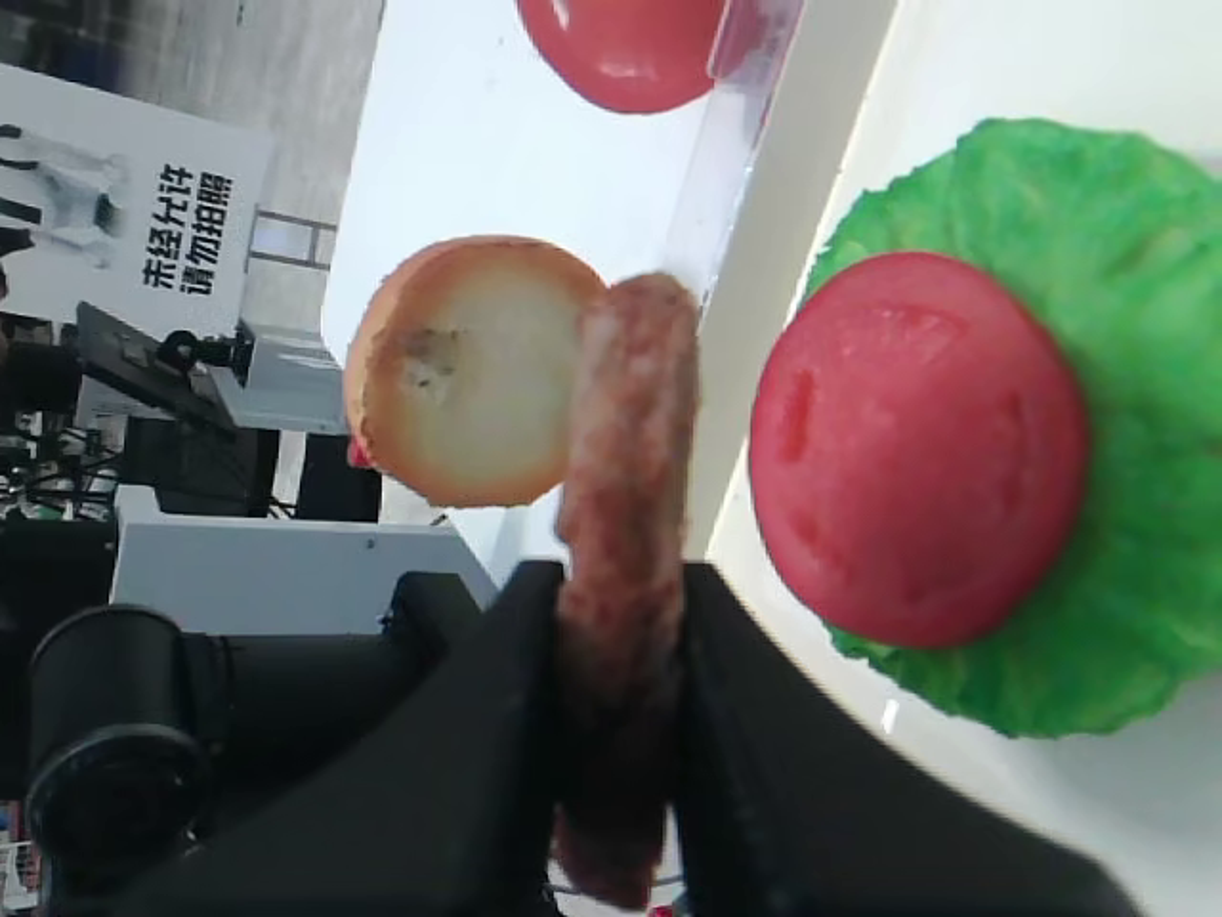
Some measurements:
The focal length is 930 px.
Does a 4 centimeters opening suffice to grasp the red tomato slice across its width?
=> No.
distance from camera to the dark reddish-brown meat patty, in centimetres? Roughly is fine. Leave out the unit.
=> 10
At what distance from the camera does the red tomato slice appear, in centimetres? Roughly is fine. Leave out the unit.
=> 19
